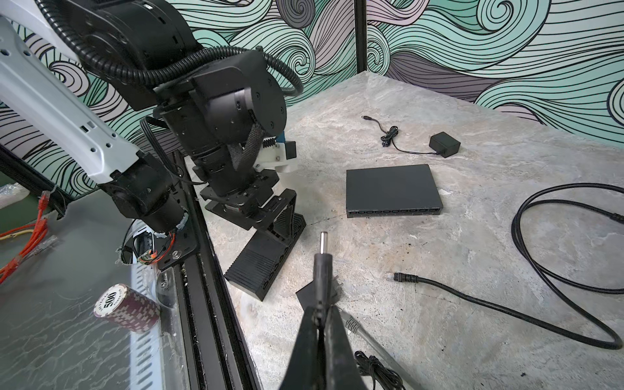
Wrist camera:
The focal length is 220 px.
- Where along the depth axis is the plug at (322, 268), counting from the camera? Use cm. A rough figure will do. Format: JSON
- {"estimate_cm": 9}
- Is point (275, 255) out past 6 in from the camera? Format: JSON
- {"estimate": true}
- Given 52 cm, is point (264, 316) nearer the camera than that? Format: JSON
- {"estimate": true}
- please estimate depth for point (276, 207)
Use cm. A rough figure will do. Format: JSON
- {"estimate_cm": 27}
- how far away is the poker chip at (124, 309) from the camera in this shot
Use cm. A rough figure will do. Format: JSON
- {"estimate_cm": 29}
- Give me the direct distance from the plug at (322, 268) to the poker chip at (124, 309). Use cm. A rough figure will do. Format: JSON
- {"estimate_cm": 35}
